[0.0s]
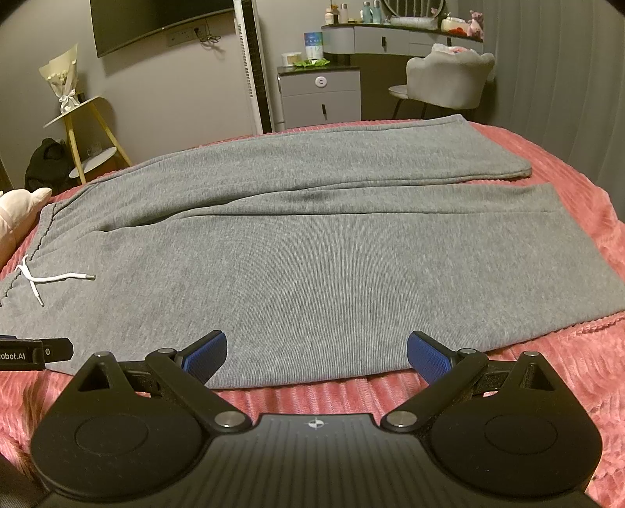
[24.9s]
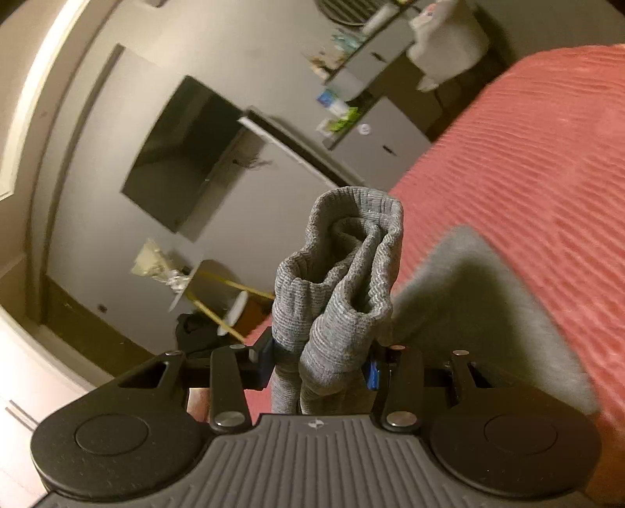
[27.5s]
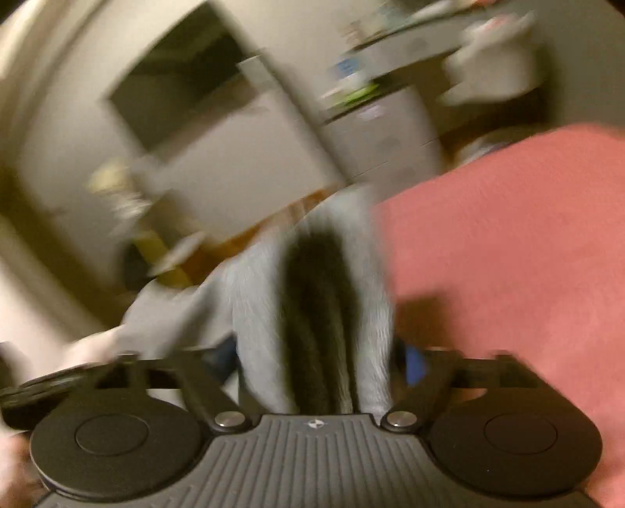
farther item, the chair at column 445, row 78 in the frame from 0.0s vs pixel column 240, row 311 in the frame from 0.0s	the chair at column 445, row 78 in the frame from 0.0s
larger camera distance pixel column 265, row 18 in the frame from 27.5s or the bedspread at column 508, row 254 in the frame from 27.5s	pixel column 265, row 18 in the frame from 27.5s
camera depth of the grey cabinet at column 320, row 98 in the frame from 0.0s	1.353 m
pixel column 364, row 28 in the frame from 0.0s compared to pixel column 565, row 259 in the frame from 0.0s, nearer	pixel column 565, row 259 in the frame from 0.0s
